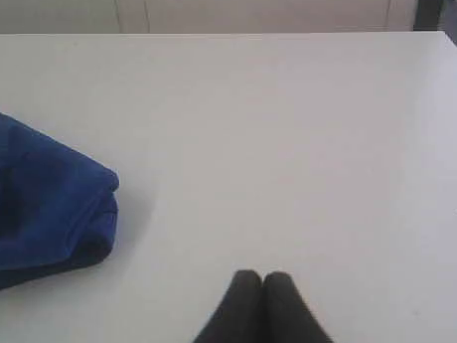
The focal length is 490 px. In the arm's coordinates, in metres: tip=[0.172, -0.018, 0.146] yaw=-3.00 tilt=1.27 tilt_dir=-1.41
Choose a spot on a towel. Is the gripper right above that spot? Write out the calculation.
Towel: pixel (31, 210)
Where the gripper would land: below the image
Error right in the image ≈ -0.148 m
Error up in the image ≈ 0.158 m
Image right, in the arm's axes = (cos(yaw), sin(yaw)) = (cos(-3.00), sin(-3.00)) = (-0.990, -0.141)
Image up, in the arm's axes = (-sin(yaw), cos(yaw)) = (0.141, -0.990)
Move = error right × image right + error up × image up = -0.148 × (-0.990, -0.141) + 0.158 × (0.141, -0.990) = (0.169, -0.136) m
Target = tip + move = (0.172, -0.018) + (0.169, -0.136) = (0.341, -0.154) m
Distance to move = √(0.169² + (-0.136)²) = 0.217 m
Lined up (within 0.02 m)? 0.217 ≥ 0.02, so no
